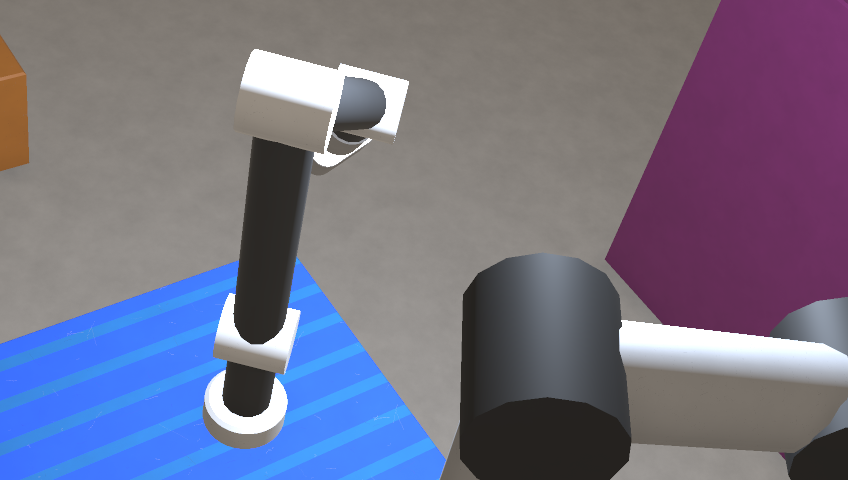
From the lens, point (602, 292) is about 0.8 meters away.
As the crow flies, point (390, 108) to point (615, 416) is 0.6 meters.
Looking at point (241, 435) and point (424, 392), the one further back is point (424, 392).
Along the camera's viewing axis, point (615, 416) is 0.7 meters out.
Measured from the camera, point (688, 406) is 0.8 meters away.
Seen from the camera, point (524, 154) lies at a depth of 2.8 meters.
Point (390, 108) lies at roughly 1.2 meters from the camera.
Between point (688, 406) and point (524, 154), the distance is 2.0 meters.
